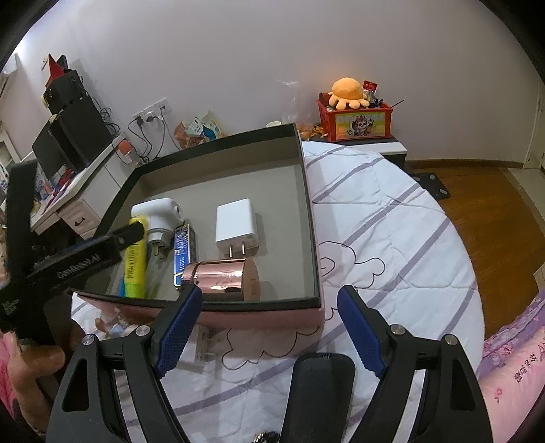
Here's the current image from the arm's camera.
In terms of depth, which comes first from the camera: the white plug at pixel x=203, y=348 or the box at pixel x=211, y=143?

the white plug

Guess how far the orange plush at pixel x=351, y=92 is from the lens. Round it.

72 cm

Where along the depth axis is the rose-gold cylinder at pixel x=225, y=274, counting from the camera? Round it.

15 cm

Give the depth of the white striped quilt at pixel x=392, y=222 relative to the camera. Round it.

19 cm

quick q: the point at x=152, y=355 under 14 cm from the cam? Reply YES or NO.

YES

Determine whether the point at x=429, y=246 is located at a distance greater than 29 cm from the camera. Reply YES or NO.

NO

